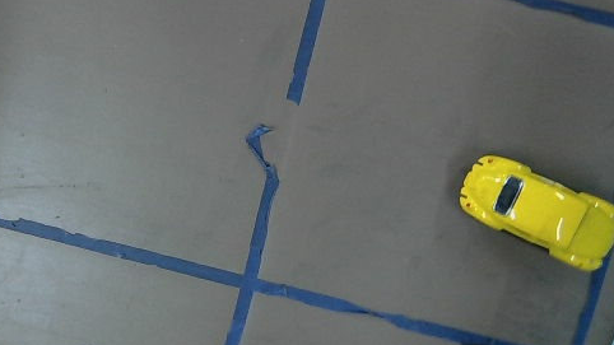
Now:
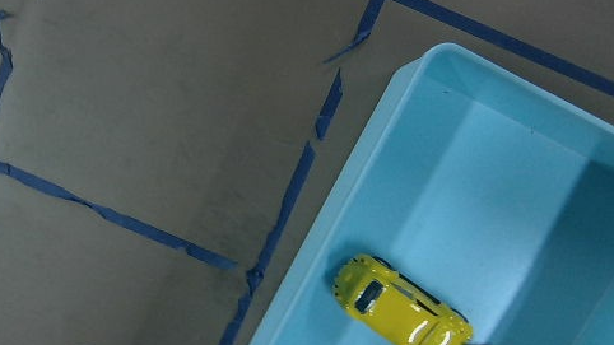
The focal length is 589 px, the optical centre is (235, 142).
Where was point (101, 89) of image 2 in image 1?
[377, 190]
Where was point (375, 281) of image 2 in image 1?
out of view
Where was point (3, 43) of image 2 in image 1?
[265, 159]
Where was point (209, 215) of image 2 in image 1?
[513, 305]
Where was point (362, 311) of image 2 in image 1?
out of view
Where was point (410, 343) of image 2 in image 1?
out of view
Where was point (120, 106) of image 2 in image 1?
[400, 204]
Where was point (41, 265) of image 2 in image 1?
out of view
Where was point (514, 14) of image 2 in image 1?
out of view
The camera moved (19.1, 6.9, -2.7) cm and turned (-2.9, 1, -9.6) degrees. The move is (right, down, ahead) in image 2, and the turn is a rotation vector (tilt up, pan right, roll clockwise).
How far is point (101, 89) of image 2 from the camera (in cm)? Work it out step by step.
In image 1: (377, 190)
Lens distortion: small
Without the rotation = (377, 190) rotated by (2.9, -1, 9.6) degrees = (358, 182)
Shift in x = 358 - 101 = 257 px
Pixels from centre = 358 - 235 = 123 px
Depth = (focal length * move right - pixels from centre * move ahead) / shift = (589 * 19.1 - 123 * (-2.7)) / 257 = (11249.9 - (-332.1)) / 257 = 11582 / 257 = 45.1 cm
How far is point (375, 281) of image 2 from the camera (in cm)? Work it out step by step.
In image 1: out of view, so can't triangulate
Estimated depth ≈ 42.0 cm
